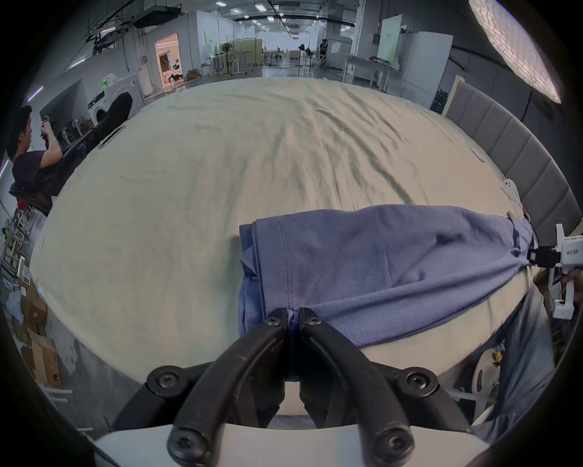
### What's the depth to the surface at x=350, y=198?
A) 118 mm B) 74 mm C) 187 mm
C) 187 mm

### Could you estimate how far the surface at x=337, y=289 is from the camera?
A) 72 mm B) 414 mm C) 129 mm D) 231 mm
C) 129 mm

### Looking at this photo, what's the depth of the surface at x=347, y=186?
A) 198 mm B) 376 mm
A) 198 mm

### How far from the camera would you say the surface at x=387, y=240 is?
A) 86 mm B) 149 mm
B) 149 mm

